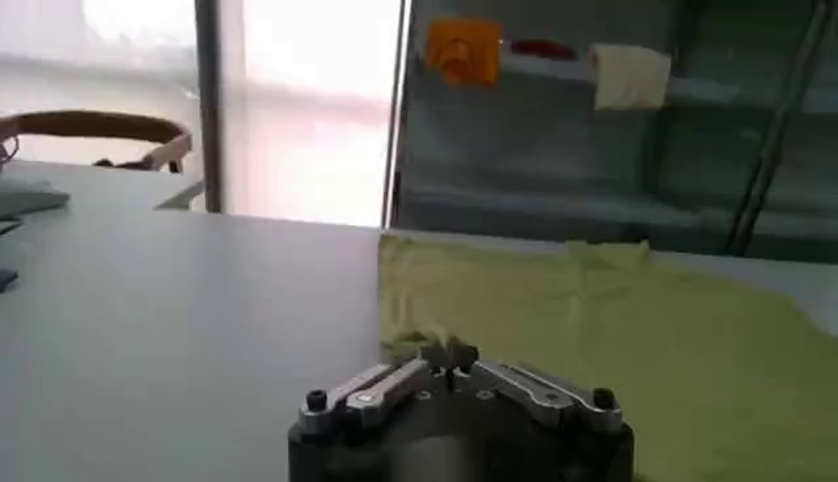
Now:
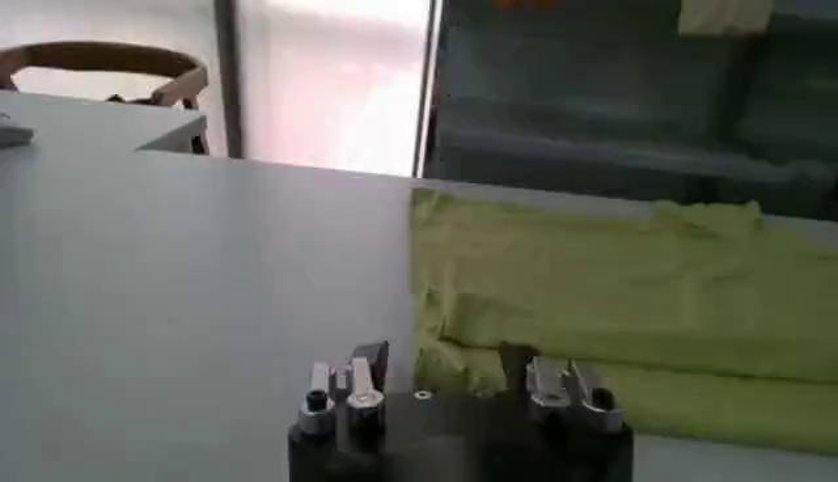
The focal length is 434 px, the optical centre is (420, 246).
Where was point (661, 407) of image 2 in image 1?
[545, 370]
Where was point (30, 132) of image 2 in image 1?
[67, 197]
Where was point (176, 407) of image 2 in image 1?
[227, 373]
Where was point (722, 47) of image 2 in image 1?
[639, 116]
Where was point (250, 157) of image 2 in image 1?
[228, 214]
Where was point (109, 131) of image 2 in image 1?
[127, 194]
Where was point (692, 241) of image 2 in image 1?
[593, 270]
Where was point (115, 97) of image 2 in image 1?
[105, 161]
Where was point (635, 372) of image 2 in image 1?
[532, 351]
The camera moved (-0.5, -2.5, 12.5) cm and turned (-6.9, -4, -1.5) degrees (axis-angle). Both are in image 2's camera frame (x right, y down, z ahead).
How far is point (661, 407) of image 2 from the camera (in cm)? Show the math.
In image 1: (545, 370)
Lens distortion: small
Corrected for the turn = (545, 370) rotated by (6.9, 4, 1.5) degrees = (572, 321)
Shift in x = 572 - 661 = -89 px
Pixels from centre = 572 - 420 = 152 px
Depth = (focal length · move right - pixels from centre · move ahead) / shift = (434 · (-0.5) - 152 · 12.5) / (-89) = (-217 - 1900) / (-89) = -2117 / (-89) = 23.8 cm
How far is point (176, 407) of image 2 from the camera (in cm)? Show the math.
In image 1: (227, 373)
Lens distortion: small
Corrected for the turn = (227, 373) rotated by (6.9, 4, 1.5) degrees = (264, 311)
Shift in y = 311 - 407 = -96 px
Pixels from centre = 311 - 246 = 65 px
Depth = (focal length · move down - pixels from centre · move ahead) / shift = (434 · (-2.5) - 65 · 12.5) / (-96) = (-1085 - 812.5) / (-96) = -1897.5 / (-96) = 19.8 cm
